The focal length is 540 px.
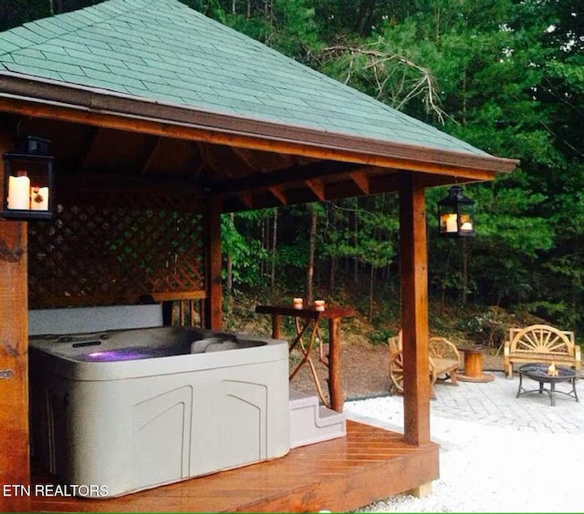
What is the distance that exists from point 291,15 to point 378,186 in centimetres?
572

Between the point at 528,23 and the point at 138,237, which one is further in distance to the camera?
the point at 528,23

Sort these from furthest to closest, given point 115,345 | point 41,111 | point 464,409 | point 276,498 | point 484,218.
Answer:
point 484,218
point 464,409
point 115,345
point 276,498
point 41,111

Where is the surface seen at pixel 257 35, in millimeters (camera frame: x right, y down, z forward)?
(-559, -3629, 8805)

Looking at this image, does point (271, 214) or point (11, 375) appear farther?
point (271, 214)

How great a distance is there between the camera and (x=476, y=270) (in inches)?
457

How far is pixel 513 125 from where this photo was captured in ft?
33.8

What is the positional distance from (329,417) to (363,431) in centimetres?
37

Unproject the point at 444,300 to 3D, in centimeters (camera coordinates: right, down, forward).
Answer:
(344, 98, 1214)

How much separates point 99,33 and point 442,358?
19.9ft

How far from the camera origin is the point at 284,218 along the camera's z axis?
39.6ft

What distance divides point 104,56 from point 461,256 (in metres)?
9.66

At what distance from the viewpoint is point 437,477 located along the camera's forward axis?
381 centimetres

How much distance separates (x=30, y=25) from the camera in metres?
3.33

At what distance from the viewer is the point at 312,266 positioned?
10.2 m

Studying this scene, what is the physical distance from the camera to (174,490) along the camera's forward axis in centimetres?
299

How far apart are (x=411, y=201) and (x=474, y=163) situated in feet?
1.66

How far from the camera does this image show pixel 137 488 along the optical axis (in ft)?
9.66

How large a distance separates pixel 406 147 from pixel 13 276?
91.1 inches

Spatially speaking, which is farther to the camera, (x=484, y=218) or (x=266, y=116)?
(x=484, y=218)

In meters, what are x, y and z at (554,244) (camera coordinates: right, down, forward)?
(5.16, -0.24, 10.59)

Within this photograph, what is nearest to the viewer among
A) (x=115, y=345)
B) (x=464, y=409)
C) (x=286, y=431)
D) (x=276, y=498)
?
(x=276, y=498)

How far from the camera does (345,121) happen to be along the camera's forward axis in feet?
11.6
